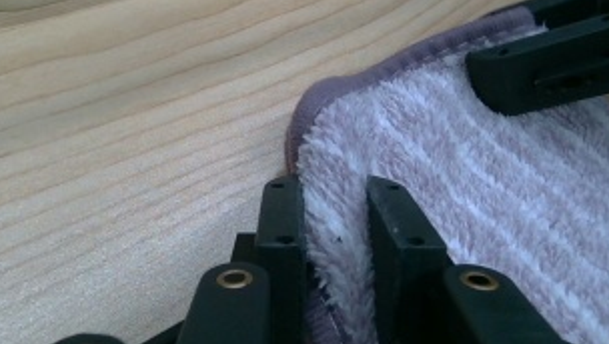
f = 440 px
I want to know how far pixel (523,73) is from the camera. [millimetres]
About 120 mm
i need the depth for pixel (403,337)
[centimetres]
About 7.4 cm
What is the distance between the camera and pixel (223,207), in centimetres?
About 11.6 cm
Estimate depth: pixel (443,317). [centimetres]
About 6.7 cm
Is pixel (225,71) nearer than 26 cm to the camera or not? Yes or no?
Yes
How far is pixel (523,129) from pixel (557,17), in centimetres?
About 3.7 cm
